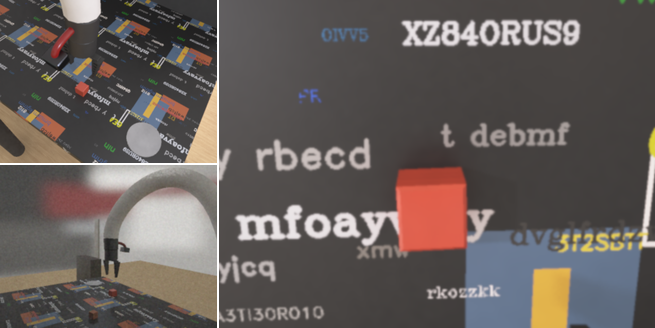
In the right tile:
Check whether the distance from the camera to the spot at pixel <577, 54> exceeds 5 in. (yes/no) Yes
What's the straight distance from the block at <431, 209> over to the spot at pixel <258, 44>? About 10.1 cm
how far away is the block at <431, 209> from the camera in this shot About 18.4 cm
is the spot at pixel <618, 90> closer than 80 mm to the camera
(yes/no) No
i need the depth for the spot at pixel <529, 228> About 21.9 cm
